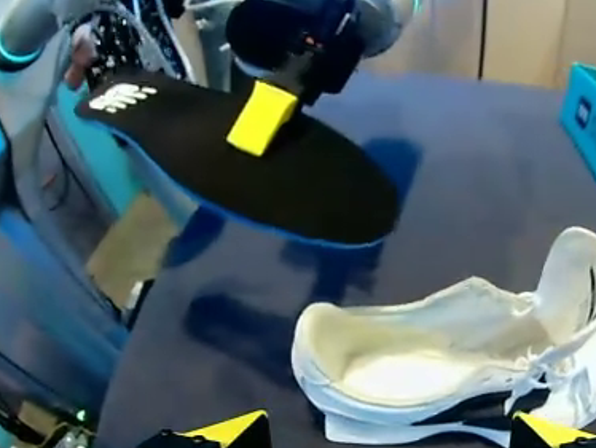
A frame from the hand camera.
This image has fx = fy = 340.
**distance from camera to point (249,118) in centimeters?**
approx. 18.3 cm

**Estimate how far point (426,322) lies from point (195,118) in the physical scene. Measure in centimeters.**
approx. 20.2 cm

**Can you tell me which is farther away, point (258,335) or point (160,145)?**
point (258,335)

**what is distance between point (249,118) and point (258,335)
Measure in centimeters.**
approx. 22.5 cm

